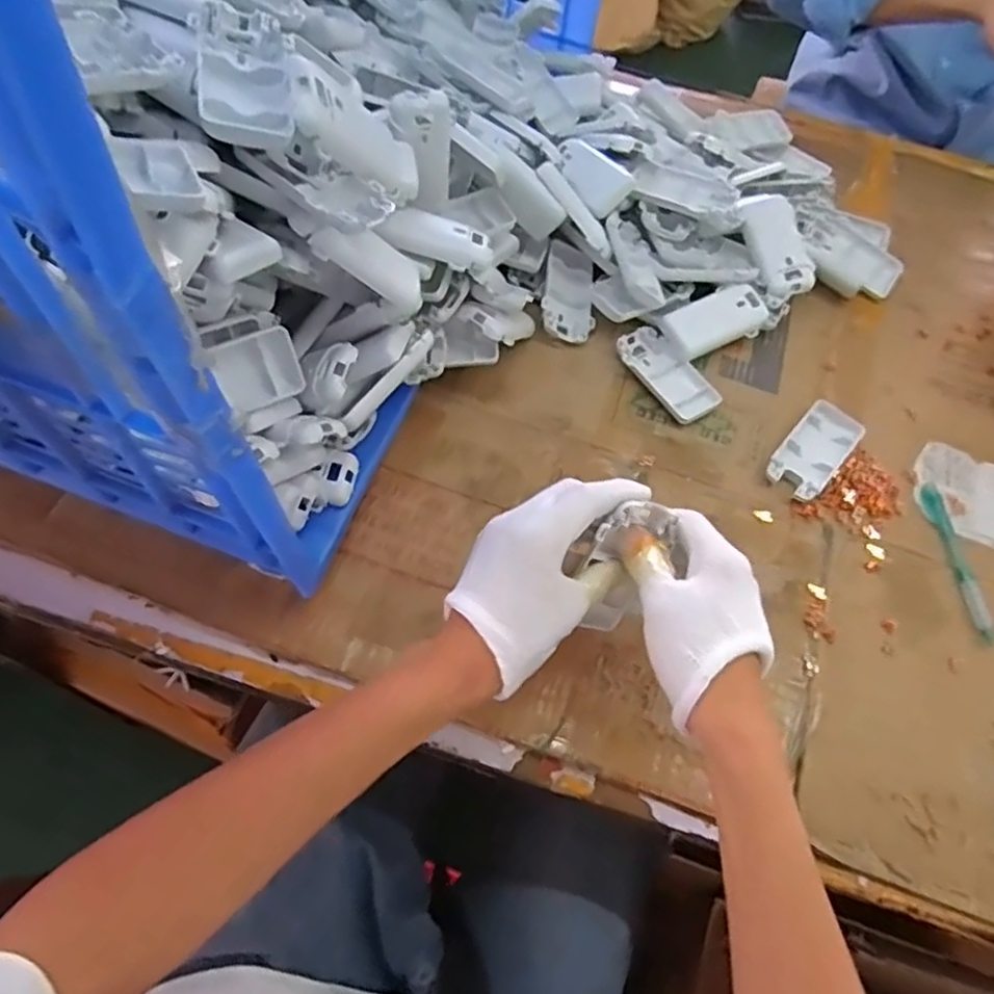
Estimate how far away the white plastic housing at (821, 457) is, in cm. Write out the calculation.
Edges: (853, 418), (793, 497)
True size ~ 8.2 cm
Size in the image = sqrt((853 - 793)**2 + (497 - 418)**2) = 99 px
Focal length ~ 700 px
Depth = focal length * true size / size in the image = 700 * 8.2 / 99 = 58.0 cm
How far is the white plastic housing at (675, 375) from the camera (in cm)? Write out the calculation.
Edges: (629, 333), (705, 416)
True size ~ 9.6 cm
Size in the image = sqrt((705 - 629)**2 + (416 - 333)**2) = 113 px
Depth = focal length * true size / size in the image = 700 * 9.6 / 113 = 59.5 cm
